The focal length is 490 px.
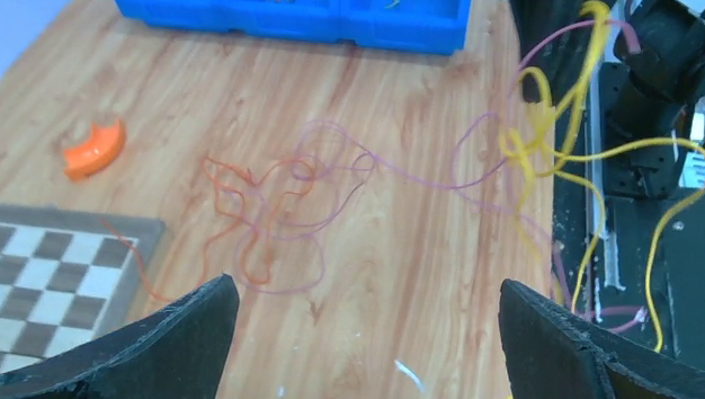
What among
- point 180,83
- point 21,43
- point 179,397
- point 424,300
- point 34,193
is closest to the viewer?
point 179,397

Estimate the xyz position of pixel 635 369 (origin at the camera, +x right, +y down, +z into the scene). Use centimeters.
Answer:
(4.8, 2.9, 7.9)

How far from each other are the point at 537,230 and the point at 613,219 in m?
0.075

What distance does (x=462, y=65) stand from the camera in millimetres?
617

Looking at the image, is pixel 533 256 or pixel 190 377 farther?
pixel 533 256

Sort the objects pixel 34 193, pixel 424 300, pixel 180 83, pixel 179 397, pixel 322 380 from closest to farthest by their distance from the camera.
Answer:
pixel 179 397 → pixel 322 380 → pixel 424 300 → pixel 34 193 → pixel 180 83

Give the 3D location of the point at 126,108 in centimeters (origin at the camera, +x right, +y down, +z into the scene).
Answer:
(-27.4, -10.9, 60.9)

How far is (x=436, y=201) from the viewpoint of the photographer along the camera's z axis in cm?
49.5

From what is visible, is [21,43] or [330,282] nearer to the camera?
[330,282]

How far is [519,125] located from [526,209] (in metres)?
0.115

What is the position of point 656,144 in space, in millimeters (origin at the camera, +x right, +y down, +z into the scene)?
(319, -57, 502)

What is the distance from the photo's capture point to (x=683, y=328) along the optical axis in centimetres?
39.0

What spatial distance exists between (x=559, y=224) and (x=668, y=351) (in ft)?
0.478

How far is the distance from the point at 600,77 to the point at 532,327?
549 millimetres

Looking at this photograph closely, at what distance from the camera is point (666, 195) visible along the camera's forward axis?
46.8cm

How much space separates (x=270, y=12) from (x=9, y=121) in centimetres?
34.5

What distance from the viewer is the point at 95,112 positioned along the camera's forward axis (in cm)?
61.0

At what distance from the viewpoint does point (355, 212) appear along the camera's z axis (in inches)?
19.46

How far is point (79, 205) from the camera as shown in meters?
0.524

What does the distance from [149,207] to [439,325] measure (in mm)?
321

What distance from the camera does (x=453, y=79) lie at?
0.603 meters

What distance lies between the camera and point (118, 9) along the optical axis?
0.676 metres

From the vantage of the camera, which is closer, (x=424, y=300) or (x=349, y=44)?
(x=424, y=300)
